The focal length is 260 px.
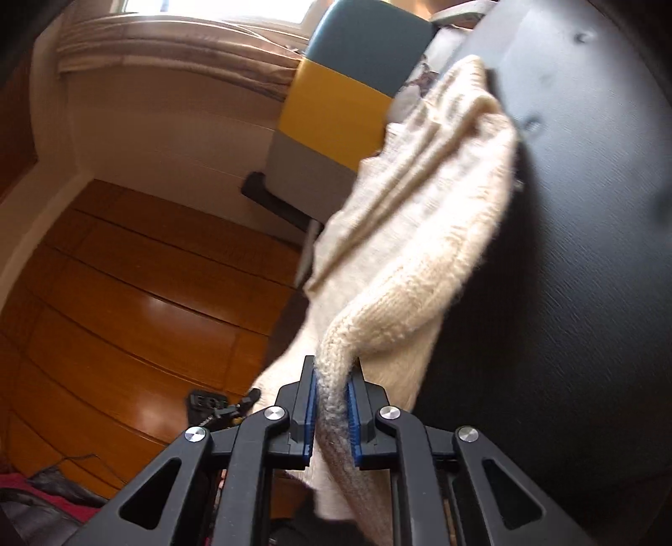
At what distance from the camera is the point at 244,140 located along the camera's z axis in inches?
48.66

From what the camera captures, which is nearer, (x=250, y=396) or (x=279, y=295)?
(x=250, y=396)

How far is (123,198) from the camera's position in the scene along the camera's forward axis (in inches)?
58.68

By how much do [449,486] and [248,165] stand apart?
1.653 m

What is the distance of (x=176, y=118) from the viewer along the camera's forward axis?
1080mm

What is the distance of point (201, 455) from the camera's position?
0.054 metres

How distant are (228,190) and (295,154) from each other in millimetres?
705

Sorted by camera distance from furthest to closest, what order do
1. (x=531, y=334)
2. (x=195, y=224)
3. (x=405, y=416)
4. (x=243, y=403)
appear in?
(x=195, y=224) → (x=243, y=403) → (x=531, y=334) → (x=405, y=416)

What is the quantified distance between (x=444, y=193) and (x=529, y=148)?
0.289 ft

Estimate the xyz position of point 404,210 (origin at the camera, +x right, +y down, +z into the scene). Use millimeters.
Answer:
(79, -90, 259)

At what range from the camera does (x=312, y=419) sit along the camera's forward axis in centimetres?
7.7

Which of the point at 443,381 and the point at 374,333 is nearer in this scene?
the point at 374,333

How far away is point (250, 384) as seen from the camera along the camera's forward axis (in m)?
1.317

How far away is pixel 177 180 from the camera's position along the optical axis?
148.9 centimetres

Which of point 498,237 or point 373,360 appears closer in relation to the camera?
point 373,360

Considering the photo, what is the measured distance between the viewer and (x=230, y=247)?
5.536ft

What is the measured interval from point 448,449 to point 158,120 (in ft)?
6.171

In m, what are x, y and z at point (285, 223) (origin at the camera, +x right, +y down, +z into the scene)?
(-0.315, -0.495, 1.746)

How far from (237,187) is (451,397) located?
67.98 inches

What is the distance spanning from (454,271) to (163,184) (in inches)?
82.41

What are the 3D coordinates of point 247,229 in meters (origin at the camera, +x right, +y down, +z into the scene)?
(-0.618, -0.484, 1.820)

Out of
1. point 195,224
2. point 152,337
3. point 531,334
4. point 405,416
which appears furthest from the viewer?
point 195,224

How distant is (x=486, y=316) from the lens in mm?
134
